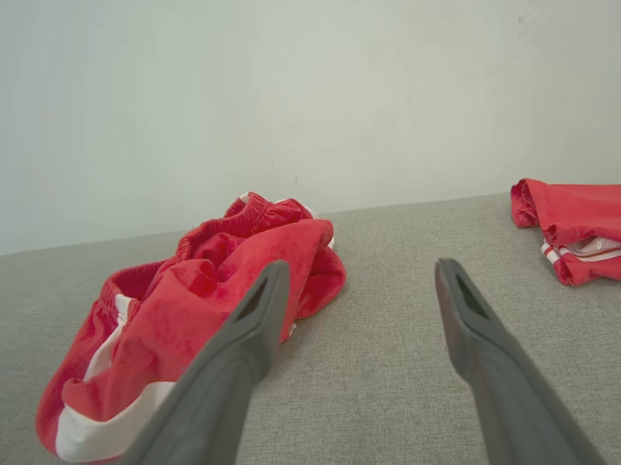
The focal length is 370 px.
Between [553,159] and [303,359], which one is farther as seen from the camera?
[553,159]

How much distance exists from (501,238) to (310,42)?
41.0 centimetres

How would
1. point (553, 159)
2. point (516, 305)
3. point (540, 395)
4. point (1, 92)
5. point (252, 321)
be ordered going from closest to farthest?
point (540, 395) → point (252, 321) → point (516, 305) → point (553, 159) → point (1, 92)

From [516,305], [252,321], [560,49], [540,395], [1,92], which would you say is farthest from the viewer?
[1,92]

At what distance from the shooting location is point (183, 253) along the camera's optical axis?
10.80 inches

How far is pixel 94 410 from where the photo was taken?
0.199 meters

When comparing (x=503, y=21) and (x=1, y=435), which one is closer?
(x=1, y=435)

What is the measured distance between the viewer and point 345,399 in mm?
220

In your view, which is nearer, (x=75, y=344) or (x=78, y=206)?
(x=75, y=344)

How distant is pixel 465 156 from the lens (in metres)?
0.580

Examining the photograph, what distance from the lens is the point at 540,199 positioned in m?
0.318

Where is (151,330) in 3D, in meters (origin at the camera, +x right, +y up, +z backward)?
(-0.083, -0.053, -0.211)

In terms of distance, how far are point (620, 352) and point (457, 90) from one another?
45.4 cm

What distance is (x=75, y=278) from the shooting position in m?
0.449

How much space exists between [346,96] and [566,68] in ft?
1.111

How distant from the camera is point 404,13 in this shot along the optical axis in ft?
1.670

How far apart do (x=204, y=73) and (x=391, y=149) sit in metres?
0.319

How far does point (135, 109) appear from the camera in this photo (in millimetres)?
655

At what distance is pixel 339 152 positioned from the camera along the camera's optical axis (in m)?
0.620

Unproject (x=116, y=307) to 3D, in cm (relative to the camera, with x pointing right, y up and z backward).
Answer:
(-12.0, -4.7, -25.0)

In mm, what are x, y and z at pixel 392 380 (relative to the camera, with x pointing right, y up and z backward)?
(51, -92, -223)

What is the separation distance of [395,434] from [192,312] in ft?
0.425

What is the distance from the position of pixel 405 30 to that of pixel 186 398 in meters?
0.578
